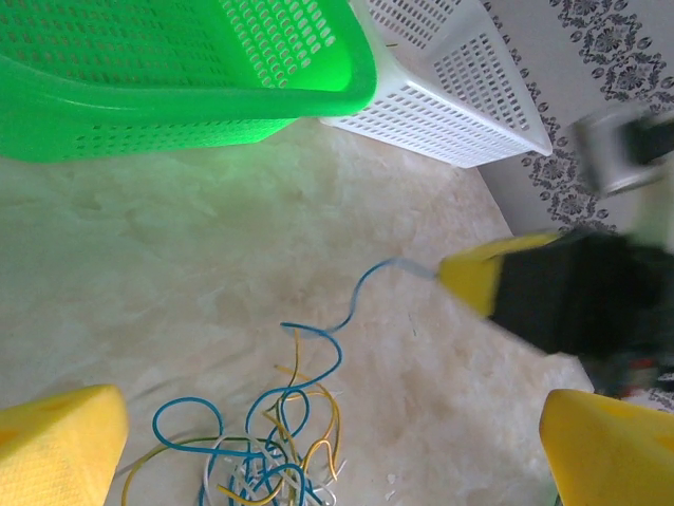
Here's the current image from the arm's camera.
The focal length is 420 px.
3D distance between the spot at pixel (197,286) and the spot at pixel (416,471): 20.5 centimetres
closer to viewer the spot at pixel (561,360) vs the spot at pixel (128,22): the spot at pixel (128,22)
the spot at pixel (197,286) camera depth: 24.2 centimetres
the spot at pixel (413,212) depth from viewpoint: 44.3 centimetres
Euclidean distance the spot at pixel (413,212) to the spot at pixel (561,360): 30.0 centimetres
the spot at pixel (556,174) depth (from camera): 62.6 centimetres
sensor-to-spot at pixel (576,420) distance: 8.3 centimetres
